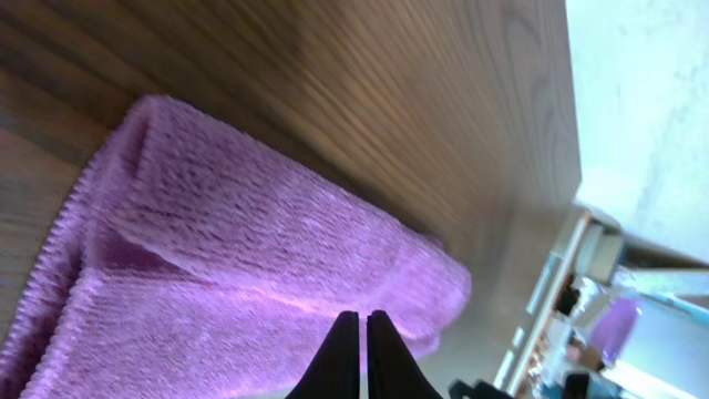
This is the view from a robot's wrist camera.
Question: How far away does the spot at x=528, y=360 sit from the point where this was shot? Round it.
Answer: 104 centimeters

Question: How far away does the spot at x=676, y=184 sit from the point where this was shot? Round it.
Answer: 71 centimeters

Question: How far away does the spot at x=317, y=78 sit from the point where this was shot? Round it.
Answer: 17 centimeters

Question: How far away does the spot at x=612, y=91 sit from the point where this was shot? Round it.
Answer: 53 centimeters

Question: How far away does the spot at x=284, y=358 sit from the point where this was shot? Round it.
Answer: 20 centimeters

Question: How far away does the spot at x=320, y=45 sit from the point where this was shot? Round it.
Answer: 17 centimeters

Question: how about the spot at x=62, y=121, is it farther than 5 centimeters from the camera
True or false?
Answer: True

